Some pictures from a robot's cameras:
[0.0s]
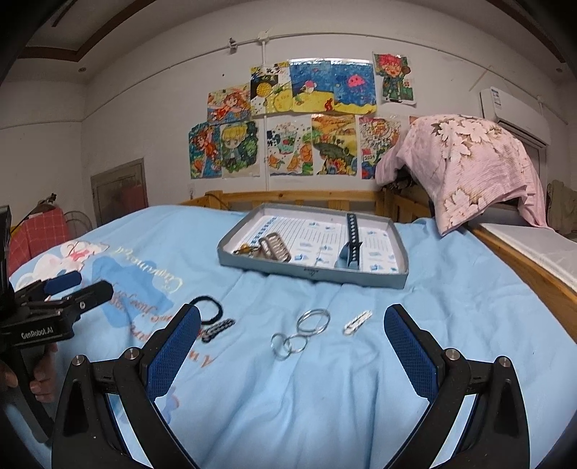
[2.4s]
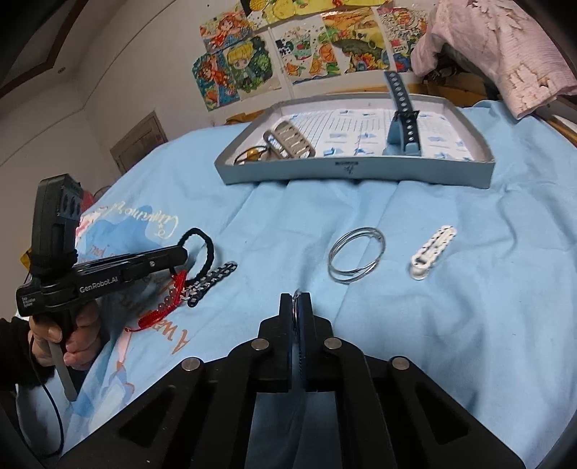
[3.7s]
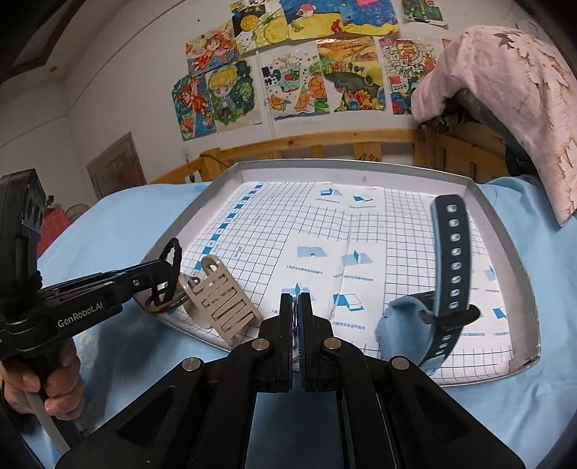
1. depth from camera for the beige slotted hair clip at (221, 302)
about 12.9 cm
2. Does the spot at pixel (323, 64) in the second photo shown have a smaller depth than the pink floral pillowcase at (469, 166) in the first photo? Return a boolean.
false
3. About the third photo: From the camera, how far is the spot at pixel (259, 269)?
about 20.0 cm
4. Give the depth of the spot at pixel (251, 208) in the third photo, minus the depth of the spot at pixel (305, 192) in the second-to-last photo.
4.1 cm
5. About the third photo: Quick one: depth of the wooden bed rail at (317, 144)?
about 90.0 cm
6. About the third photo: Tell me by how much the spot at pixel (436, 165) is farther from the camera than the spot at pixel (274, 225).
about 51.0 cm
